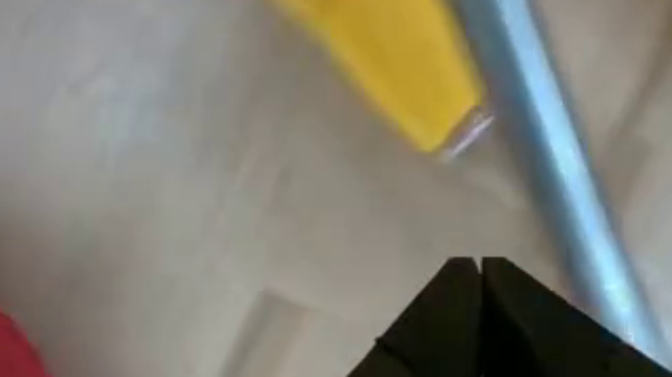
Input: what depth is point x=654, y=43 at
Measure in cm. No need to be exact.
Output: 14 centimetres
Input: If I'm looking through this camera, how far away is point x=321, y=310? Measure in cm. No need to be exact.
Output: 15 centimetres
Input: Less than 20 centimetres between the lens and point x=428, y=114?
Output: Yes
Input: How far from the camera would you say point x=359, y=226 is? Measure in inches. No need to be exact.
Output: 6 inches
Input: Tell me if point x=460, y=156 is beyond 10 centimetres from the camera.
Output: Yes
